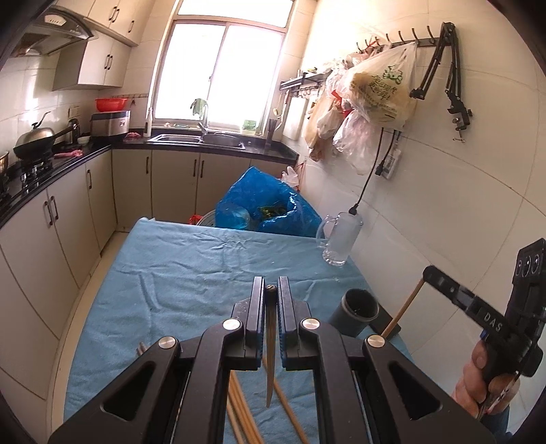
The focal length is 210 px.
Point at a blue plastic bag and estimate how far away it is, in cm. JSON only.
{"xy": [256, 190], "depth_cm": 88.8}
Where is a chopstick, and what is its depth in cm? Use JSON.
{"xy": [279, 392], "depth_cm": 26.8}
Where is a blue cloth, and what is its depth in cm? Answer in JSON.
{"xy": [175, 279], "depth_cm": 42.6}
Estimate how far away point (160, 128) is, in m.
1.59
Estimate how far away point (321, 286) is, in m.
0.53
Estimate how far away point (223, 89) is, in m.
1.64
